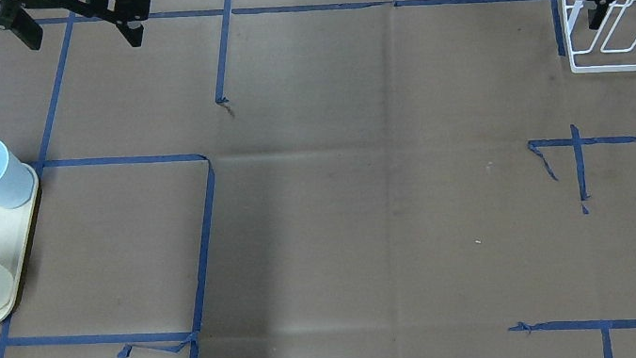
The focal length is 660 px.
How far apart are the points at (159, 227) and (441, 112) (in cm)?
40.7
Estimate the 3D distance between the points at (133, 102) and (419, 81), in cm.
41.0
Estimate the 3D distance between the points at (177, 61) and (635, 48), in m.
0.657
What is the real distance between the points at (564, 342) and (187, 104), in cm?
59.4
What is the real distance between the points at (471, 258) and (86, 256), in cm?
49.3
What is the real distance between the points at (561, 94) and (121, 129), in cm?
61.3
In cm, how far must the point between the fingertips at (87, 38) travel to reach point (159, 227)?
34.2
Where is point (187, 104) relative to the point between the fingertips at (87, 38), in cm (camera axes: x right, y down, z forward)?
-1.3, 2.8, 35.5
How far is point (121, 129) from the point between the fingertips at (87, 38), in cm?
35.8
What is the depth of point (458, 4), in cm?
98.1
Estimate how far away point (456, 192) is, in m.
0.853
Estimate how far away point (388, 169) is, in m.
0.874
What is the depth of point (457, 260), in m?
0.814
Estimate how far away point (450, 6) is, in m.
0.978
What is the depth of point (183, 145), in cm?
90.6
